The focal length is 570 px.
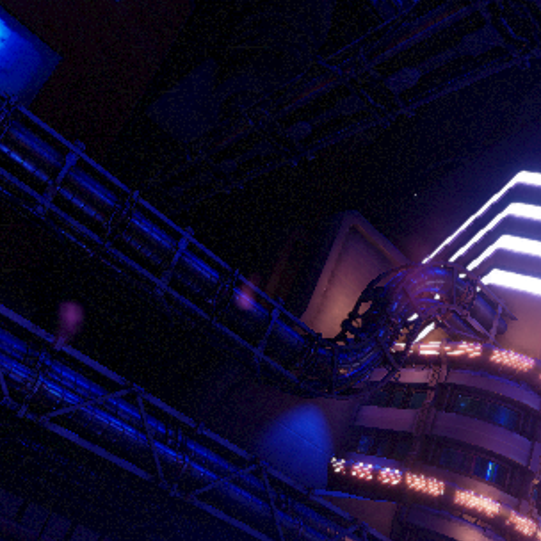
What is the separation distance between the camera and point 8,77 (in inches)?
1079

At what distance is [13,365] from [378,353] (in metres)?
18.3

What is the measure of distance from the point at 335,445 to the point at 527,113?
2435 inches

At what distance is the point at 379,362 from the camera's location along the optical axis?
28.6 meters

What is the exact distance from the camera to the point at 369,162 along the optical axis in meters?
66.4

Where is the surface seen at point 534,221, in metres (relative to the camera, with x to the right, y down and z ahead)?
(15.33, -2.73, 37.85)

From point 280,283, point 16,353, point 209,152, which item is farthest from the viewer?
point 280,283

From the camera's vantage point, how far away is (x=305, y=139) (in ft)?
83.6

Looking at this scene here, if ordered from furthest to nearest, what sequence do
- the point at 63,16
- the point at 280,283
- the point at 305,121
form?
the point at 280,283, the point at 63,16, the point at 305,121

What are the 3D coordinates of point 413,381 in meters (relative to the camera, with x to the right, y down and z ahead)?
(7.84, 6.51, 34.21)

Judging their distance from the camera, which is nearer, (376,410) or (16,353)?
(16,353)

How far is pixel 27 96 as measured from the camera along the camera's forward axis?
91.6 ft

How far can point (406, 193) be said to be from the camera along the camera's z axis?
59255 mm

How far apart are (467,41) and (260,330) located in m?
11.9

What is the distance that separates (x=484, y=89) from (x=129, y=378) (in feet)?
163

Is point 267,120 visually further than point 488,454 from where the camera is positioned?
No

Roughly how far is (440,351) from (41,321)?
24.4 metres

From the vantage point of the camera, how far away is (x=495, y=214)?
39.4m

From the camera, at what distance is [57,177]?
1798 centimetres

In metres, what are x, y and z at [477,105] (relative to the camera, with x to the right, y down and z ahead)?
(21.24, -17.26, 67.14)

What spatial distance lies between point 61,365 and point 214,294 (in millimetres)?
7658

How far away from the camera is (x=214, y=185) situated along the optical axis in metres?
30.8

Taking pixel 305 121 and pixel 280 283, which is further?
pixel 280 283
